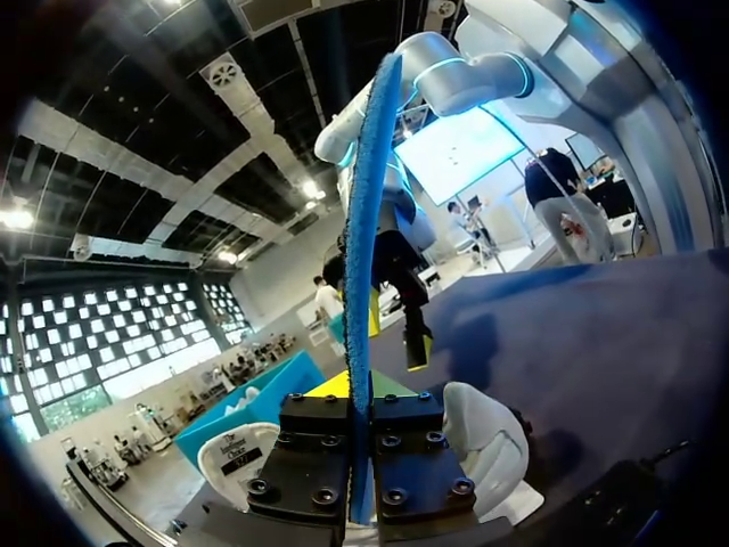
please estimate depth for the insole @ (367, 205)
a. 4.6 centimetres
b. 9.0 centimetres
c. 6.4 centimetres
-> c.
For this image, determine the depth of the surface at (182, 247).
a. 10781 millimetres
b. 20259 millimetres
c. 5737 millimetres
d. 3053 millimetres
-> c.
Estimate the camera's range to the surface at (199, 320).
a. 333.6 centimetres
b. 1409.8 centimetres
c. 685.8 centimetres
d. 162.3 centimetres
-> c.
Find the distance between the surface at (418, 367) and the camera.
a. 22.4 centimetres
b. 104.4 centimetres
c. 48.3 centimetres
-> a.
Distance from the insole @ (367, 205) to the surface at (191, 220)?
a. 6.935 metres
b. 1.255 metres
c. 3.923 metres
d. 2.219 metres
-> a.
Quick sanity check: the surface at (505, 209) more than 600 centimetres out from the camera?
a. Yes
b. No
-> b.
